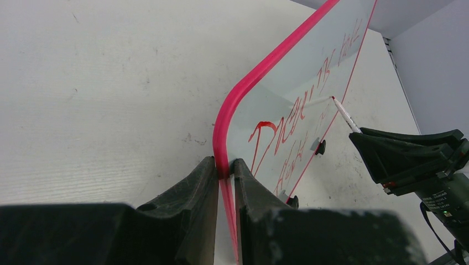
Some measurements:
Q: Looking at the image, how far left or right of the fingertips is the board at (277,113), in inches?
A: 1.5 to the right
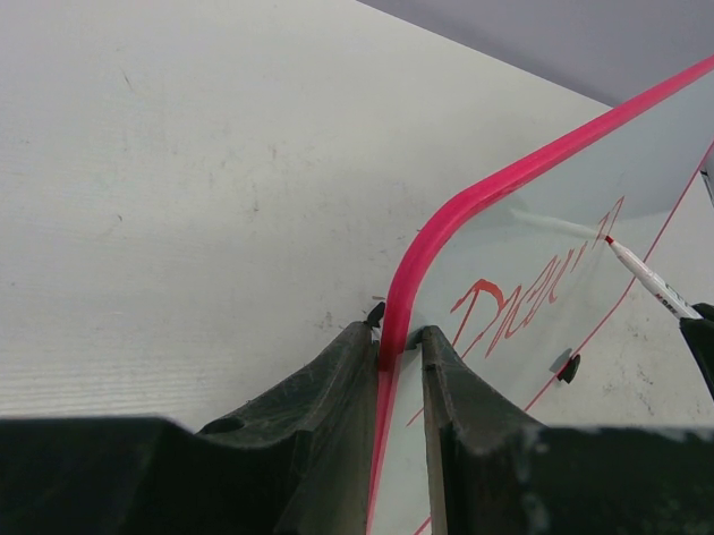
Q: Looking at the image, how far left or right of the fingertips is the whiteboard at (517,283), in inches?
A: 1.8 to the right
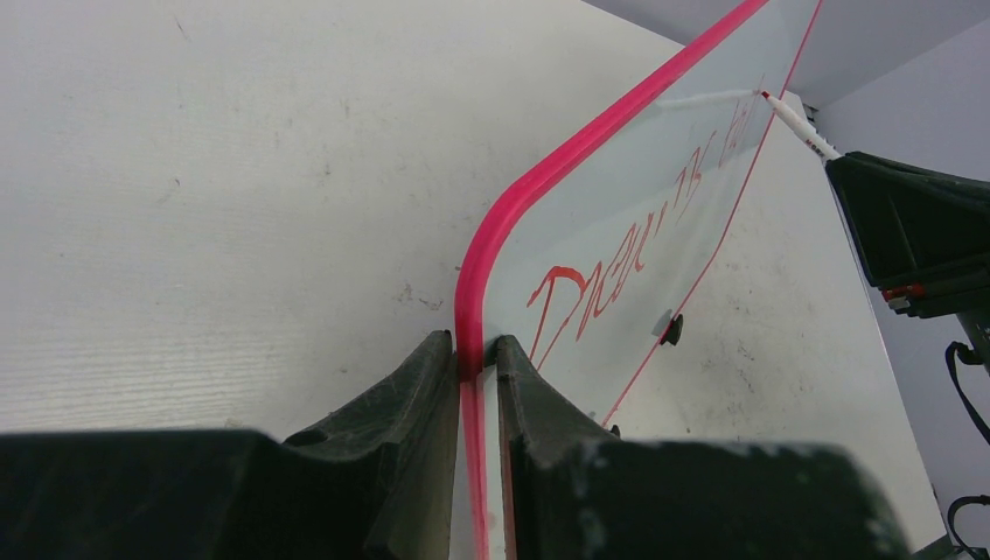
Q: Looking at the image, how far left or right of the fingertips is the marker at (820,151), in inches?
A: 8.4 to the right
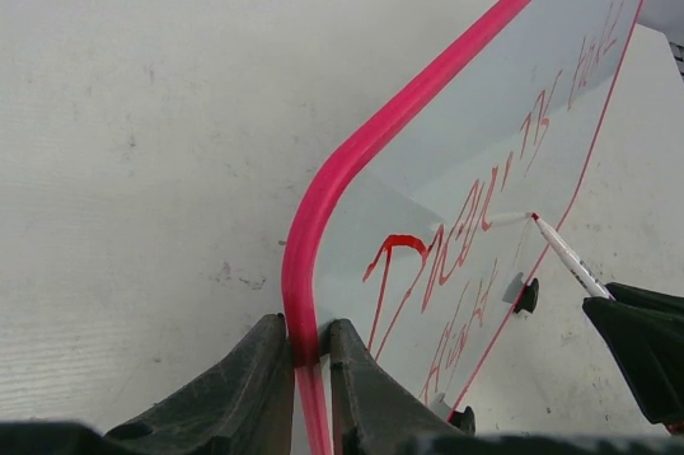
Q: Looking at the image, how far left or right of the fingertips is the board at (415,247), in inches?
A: 1.3 to the right
